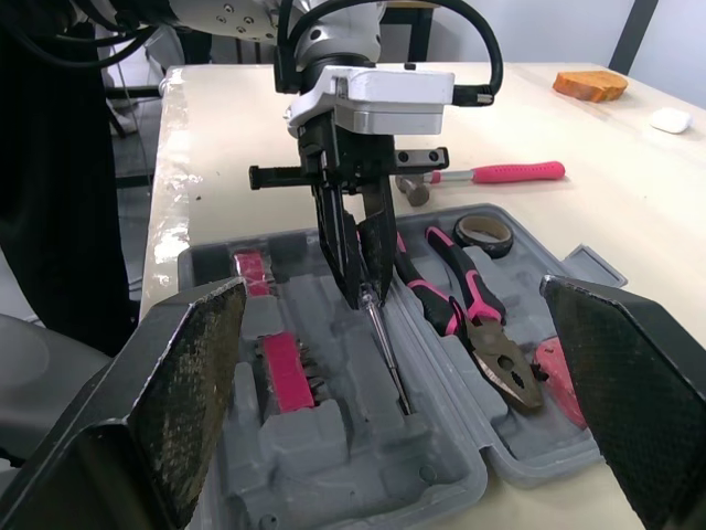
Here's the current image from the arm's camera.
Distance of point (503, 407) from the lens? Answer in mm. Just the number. 207
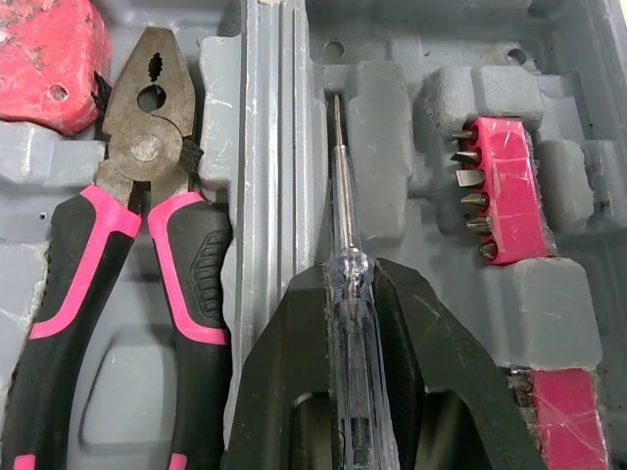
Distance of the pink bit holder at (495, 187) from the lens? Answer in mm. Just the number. 113
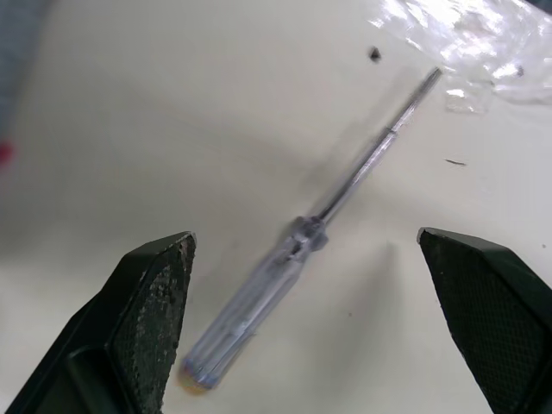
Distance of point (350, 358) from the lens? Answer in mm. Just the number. 112
